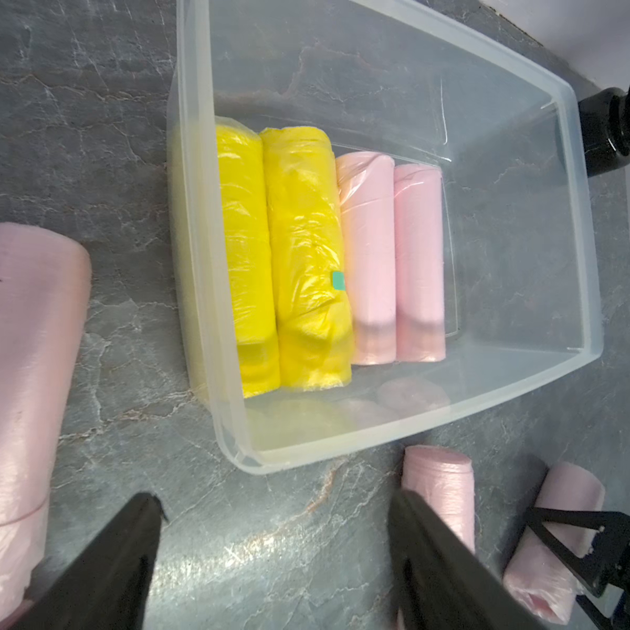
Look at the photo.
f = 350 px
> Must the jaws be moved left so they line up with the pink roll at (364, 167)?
no
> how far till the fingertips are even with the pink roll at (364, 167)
Roughly 6.9 in.
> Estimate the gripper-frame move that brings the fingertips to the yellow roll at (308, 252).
Shift 0.9 in right, 1.1 in up and 4.9 in forward.
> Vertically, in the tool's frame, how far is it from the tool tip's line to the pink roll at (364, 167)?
It's 2.5 in up.
